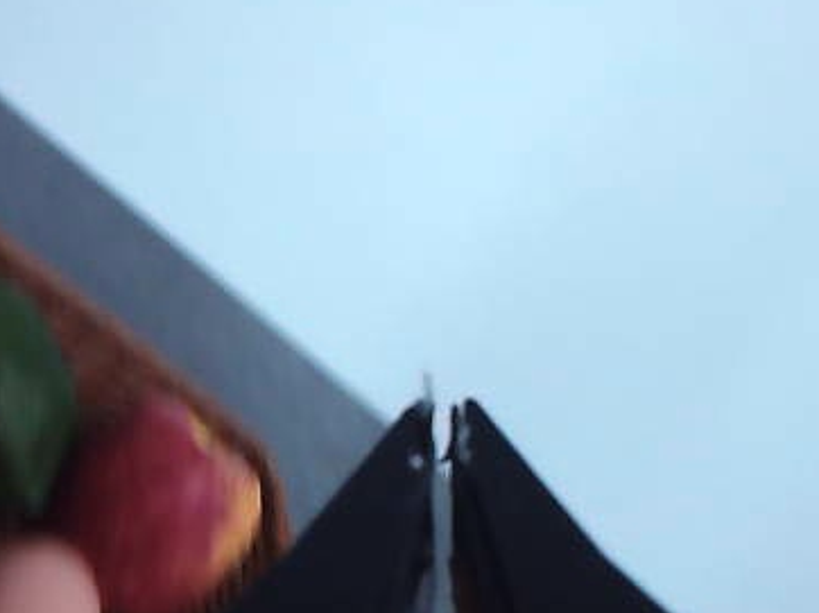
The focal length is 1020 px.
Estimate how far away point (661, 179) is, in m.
0.852
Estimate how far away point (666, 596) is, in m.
1.049
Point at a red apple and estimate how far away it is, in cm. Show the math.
Location: (159, 505)
Edges: (107, 430), (212, 591)
Apparent size = √((212 − 107)² + (591 − 430)²) = 192 px
Actual size ≈ 7.1 cm
Distance = focal length × actual size ÷ apparent size = 1020 × 7.1 ÷ 192 = 37.7 cm
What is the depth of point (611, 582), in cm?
8.5
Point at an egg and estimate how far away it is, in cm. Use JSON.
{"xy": [28, 611], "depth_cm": 29.8}
